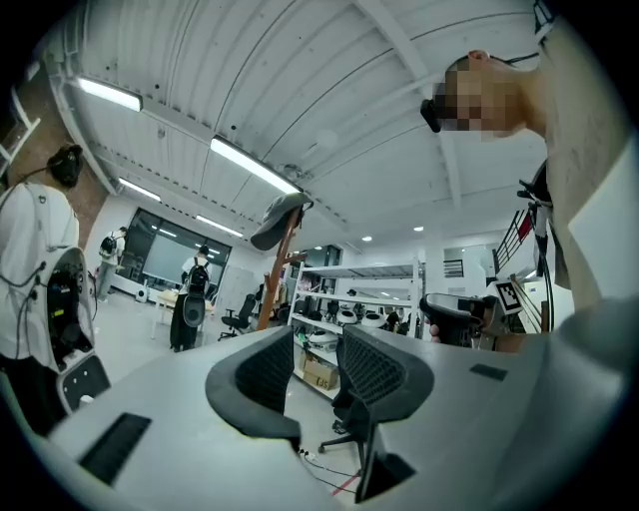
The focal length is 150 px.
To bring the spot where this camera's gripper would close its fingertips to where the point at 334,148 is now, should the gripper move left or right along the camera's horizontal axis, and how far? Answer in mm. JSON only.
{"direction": "right", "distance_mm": 181}

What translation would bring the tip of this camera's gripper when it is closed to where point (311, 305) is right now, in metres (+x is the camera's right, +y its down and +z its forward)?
(-0.294, 2.089, 6.031)

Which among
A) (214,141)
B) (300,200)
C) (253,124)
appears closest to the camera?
(300,200)

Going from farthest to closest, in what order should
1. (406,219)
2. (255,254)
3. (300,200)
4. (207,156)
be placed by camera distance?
1. (255,254)
2. (406,219)
3. (207,156)
4. (300,200)

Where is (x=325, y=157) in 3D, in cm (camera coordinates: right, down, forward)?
(9.6, -115.2, 159.9)

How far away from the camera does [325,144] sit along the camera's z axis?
46.09 inches

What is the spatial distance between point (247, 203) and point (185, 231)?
3.137 meters

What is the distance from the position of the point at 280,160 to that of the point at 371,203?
1.482m

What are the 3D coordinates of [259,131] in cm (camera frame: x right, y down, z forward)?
(-65.3, -138.0, 134.5)

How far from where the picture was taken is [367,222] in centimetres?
276.3

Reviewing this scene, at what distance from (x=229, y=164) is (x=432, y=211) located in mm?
3089

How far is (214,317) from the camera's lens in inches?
153.26

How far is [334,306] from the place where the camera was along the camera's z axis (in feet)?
14.167

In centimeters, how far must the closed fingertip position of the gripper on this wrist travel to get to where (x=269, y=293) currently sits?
40.8

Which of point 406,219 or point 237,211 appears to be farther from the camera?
point 237,211

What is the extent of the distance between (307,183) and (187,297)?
7.825 feet

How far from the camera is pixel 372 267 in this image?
77.32 inches

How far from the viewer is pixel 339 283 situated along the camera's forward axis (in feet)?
24.893

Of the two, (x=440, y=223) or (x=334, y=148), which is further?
(x=440, y=223)

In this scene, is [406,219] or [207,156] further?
[406,219]

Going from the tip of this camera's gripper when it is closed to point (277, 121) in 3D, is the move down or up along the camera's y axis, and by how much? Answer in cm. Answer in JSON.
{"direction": "up", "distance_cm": 143.1}

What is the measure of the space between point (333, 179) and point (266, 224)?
1.743 m

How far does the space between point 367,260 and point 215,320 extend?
16.422 ft

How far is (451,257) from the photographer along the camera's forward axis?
18.576 feet

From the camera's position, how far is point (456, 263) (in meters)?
5.433

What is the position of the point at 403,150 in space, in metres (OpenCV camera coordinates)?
(0.913, -1.115, 1.291)

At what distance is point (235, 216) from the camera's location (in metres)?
3.333
